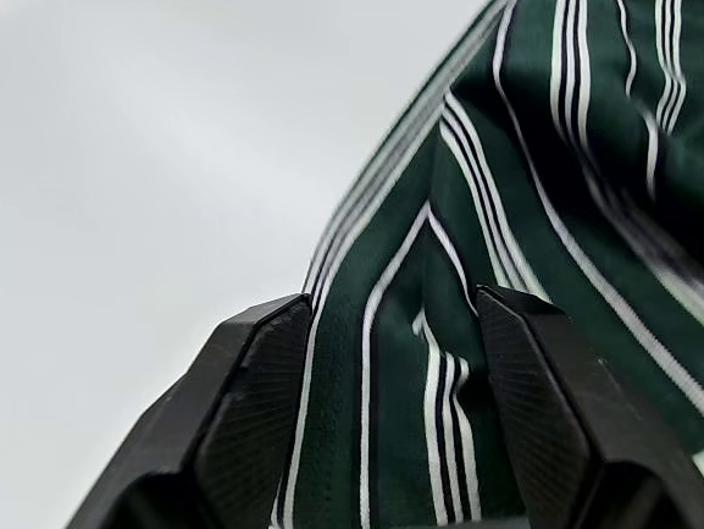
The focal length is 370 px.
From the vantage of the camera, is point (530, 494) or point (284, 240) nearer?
point (530, 494)

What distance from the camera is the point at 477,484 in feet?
0.26

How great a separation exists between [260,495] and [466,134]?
11.1 cm

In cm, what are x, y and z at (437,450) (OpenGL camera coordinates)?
(2.0, -4.3, -8.3)

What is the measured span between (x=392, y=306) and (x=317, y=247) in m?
0.04

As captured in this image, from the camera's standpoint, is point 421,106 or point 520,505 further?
point 421,106

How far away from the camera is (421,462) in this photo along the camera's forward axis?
0.269 feet

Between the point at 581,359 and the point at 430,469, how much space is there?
1.70 inches

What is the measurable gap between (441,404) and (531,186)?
0.07m

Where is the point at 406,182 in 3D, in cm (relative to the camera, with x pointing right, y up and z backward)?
(1.7, 2.6, -11.7)

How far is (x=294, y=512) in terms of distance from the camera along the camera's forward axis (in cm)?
8.4

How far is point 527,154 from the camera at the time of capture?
11.0 cm

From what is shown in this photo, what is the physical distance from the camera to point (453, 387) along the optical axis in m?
0.09

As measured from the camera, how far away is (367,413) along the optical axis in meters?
0.09

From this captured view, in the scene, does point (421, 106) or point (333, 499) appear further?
point (421, 106)

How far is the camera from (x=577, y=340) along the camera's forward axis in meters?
0.06

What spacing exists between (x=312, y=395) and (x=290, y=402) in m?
0.01

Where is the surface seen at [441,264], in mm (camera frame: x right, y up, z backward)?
(26, 0, -105)

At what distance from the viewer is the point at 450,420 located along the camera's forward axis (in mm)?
85

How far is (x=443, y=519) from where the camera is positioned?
79 mm
